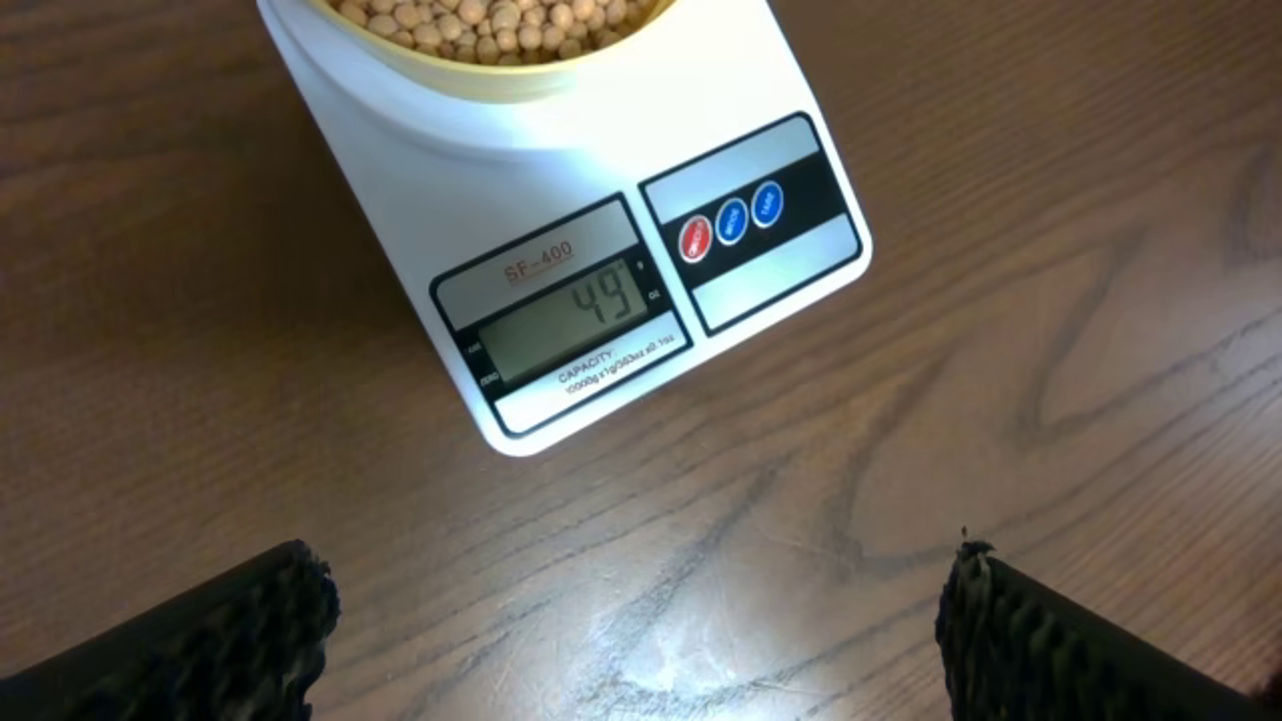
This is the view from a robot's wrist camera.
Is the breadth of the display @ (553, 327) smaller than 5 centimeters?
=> yes
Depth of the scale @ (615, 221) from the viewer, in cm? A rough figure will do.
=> 21
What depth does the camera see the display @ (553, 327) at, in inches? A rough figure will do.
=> 8
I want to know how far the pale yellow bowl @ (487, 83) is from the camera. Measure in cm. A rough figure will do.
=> 16
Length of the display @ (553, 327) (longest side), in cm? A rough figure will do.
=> 5
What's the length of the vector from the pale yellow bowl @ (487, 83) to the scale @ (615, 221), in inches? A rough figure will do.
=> 2
